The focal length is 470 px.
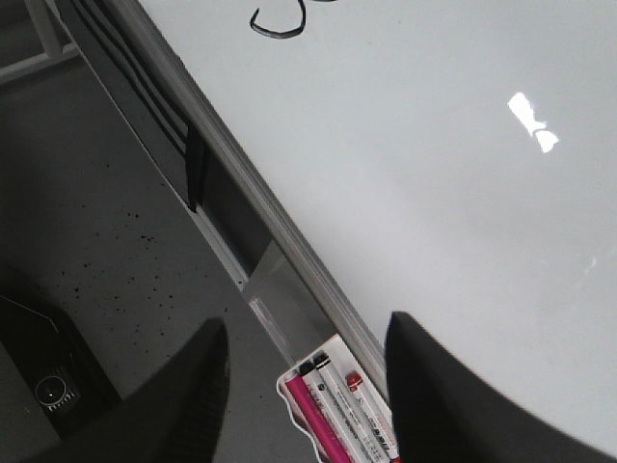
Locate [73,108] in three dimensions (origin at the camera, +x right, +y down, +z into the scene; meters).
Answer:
(-0.586, -0.277, 1.169)

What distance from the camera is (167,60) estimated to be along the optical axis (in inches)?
13.51

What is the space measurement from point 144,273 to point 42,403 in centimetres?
34.9

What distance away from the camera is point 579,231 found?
23.8 cm

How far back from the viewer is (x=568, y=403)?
26.1 centimetres

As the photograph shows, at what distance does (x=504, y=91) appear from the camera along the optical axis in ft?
0.787

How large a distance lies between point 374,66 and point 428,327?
0.160 m

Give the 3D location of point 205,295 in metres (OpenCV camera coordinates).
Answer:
(-0.249, 0.174, 1.105)

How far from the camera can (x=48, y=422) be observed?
31.16 inches

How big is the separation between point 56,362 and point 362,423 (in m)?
0.672

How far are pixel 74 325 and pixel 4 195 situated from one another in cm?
34.1

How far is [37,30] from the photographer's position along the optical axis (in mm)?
1038

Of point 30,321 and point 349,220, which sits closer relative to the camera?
point 349,220

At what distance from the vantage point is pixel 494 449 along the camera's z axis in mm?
63

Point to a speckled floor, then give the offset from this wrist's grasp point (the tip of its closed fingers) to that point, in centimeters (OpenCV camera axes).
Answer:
(106,259), offset (-46.8, 5.6, 96.1)

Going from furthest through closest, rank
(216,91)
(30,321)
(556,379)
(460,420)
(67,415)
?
(30,321) > (67,415) > (216,91) > (556,379) > (460,420)

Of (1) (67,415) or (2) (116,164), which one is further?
(2) (116,164)

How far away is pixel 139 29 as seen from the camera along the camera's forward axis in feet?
1.146
